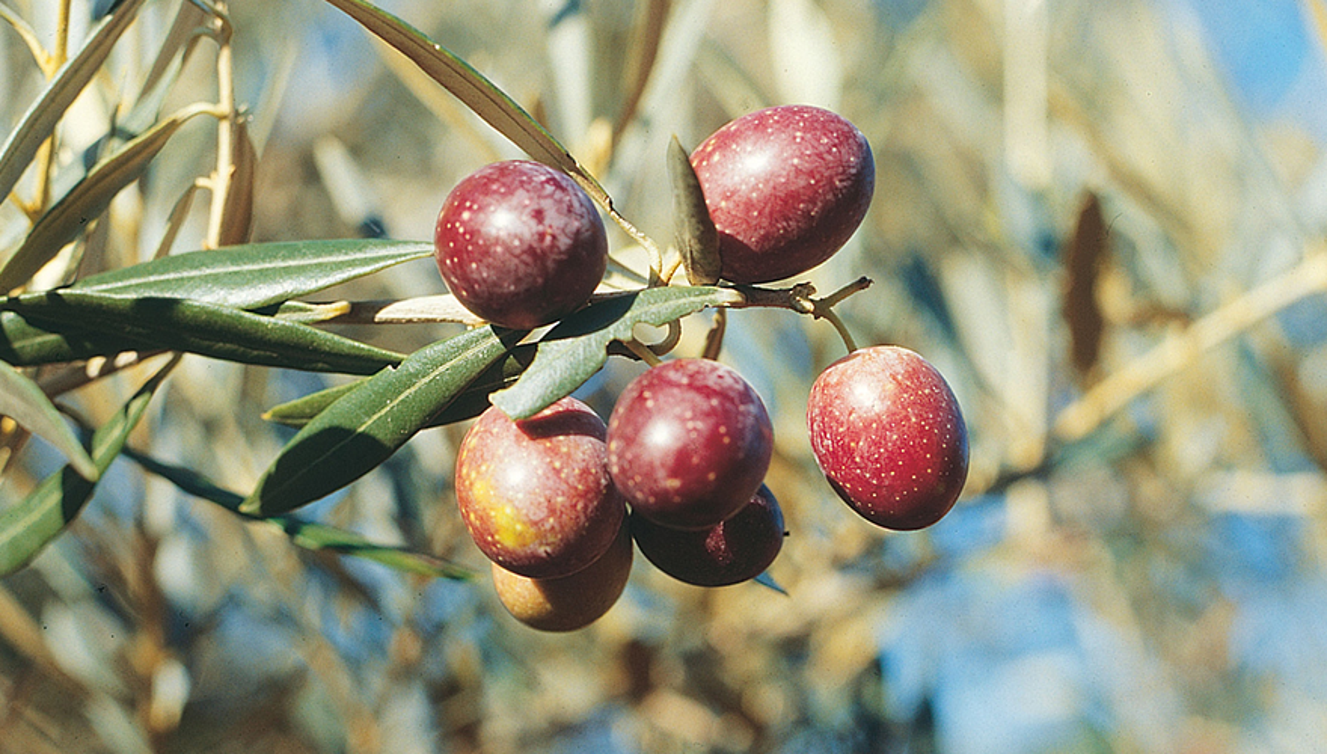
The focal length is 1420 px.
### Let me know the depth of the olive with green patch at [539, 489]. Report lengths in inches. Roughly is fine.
Depth: 6 in.

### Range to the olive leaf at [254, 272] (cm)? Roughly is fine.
About 16 cm from the camera.

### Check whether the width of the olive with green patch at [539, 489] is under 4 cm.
yes

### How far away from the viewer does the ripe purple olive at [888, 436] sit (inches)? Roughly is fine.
The camera is 6 in from the ripe purple olive at [888, 436].

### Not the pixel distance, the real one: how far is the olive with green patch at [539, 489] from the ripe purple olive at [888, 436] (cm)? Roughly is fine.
4 cm

